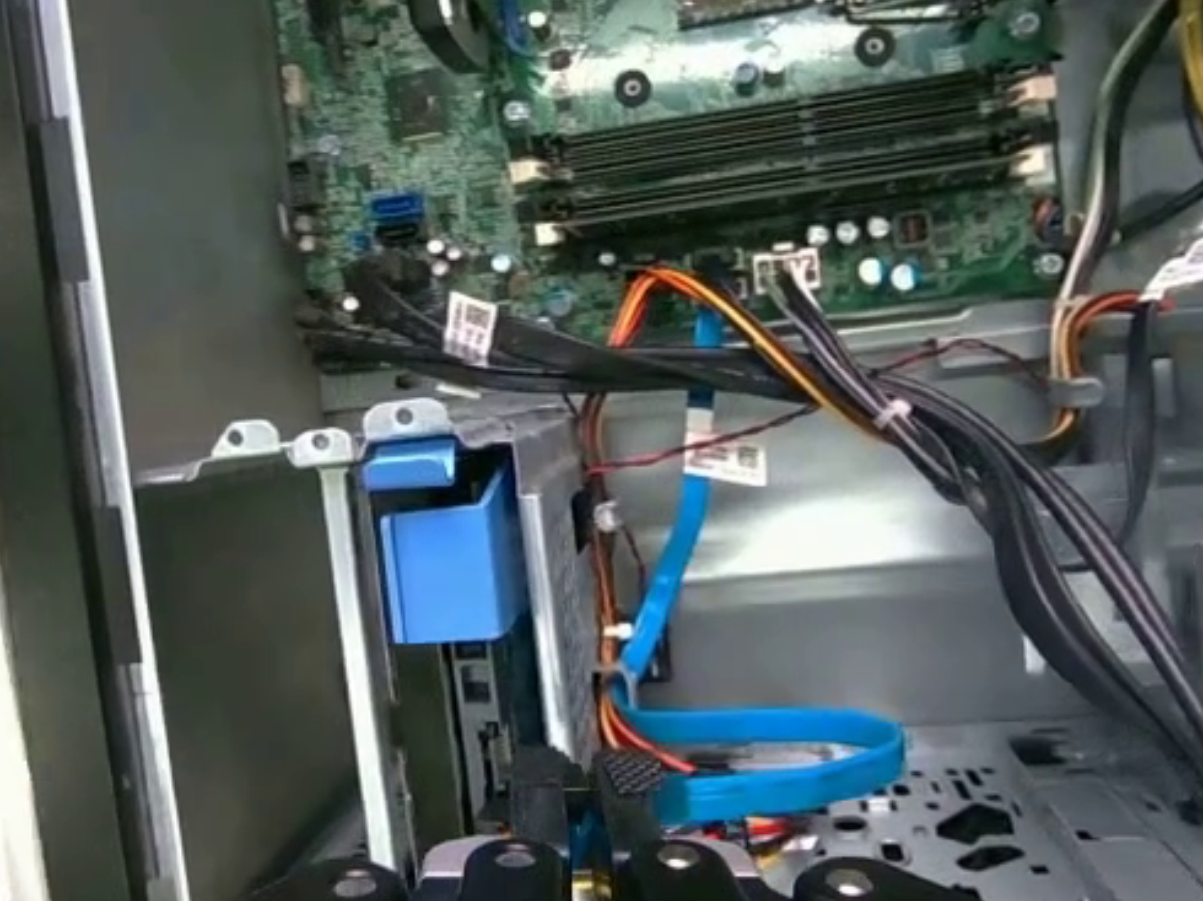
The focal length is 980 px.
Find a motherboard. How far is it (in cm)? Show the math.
Location: (590, 50)
Edge pixels: (283, 77), (1052, 77)
Apparent size = 1052 − 283 = 769 px
Physical size ≈ 24.1 cm
Depth = focal length × physical size ÷ apparent size = 980 × 24.1 ÷ 769 = 30.7 cm
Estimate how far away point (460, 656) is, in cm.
19.6
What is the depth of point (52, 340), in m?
0.19
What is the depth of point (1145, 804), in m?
0.28
